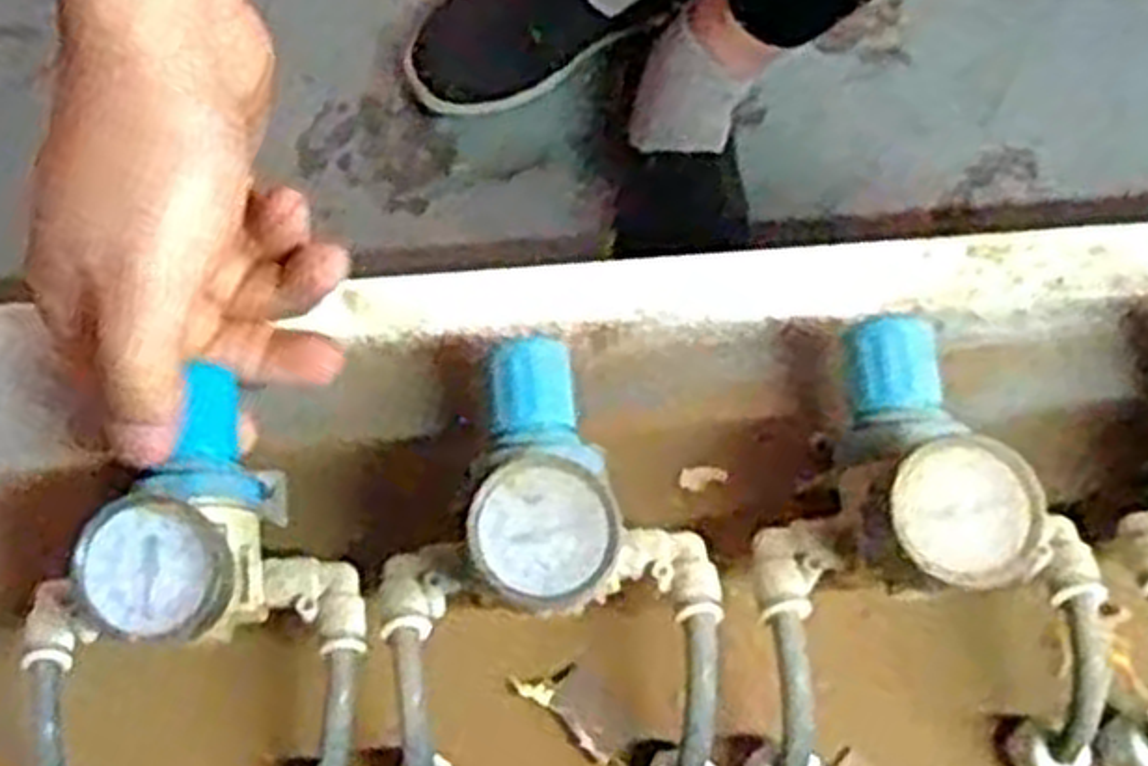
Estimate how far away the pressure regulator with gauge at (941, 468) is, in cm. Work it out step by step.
Opposite edges: (876, 315), (978, 590)
Actual span ≈ 8.7 cm
Apparent span = sqrt((978 - 876)^2 + (590 - 315)^2) = 293 px
Focal length ≈ 1390 px
Distance from the camera = focal length * actual span / apparent span = 1390 * 8.7 / 293 = 41.3 cm
